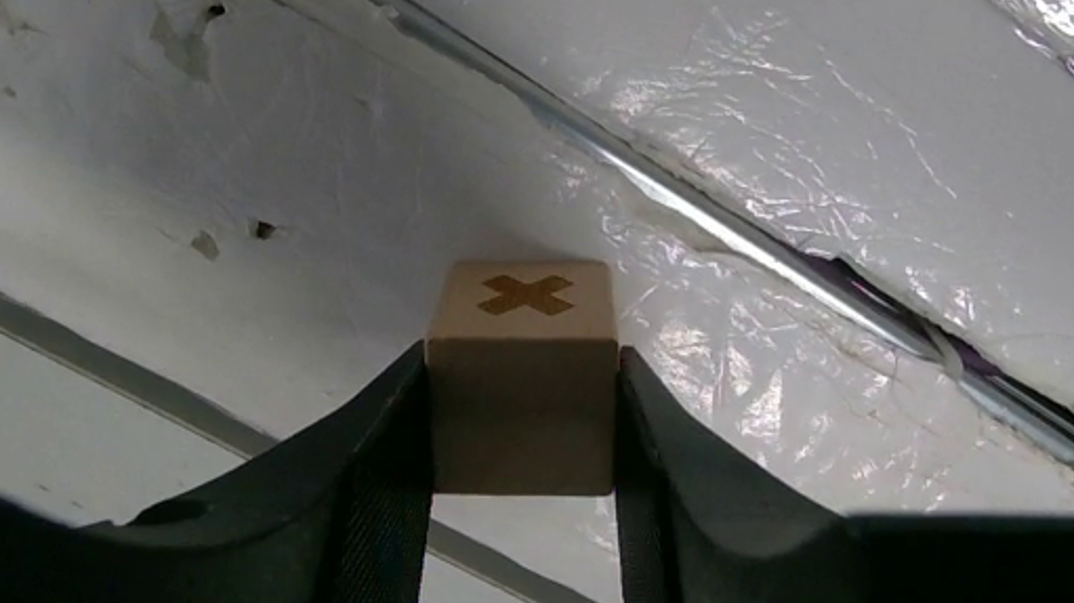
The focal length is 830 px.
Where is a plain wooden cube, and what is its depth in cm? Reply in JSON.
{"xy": [522, 343], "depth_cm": 12.5}
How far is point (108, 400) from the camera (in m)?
0.174
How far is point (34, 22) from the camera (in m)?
0.140
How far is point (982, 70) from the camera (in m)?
0.153
